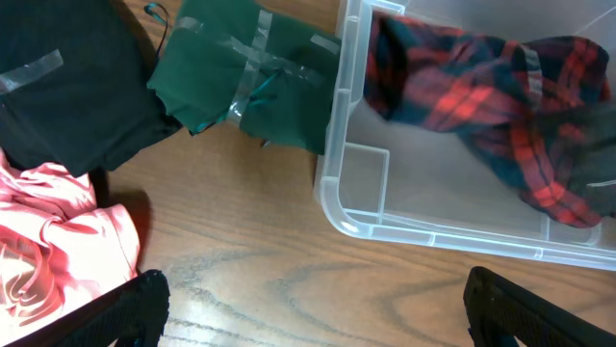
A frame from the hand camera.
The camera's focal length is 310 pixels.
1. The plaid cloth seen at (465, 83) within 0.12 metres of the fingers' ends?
No
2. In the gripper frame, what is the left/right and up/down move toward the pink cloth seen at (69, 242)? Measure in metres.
Left by 0.180 metres and down by 0.075 metres
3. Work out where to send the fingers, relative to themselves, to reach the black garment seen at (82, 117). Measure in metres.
Left by 0.180 metres, up by 0.005 metres and forward by 0.168 metres
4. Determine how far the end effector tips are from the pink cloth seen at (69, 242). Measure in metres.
~0.226 metres
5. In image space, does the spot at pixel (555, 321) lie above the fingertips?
No
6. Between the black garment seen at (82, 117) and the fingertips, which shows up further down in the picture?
The fingertips
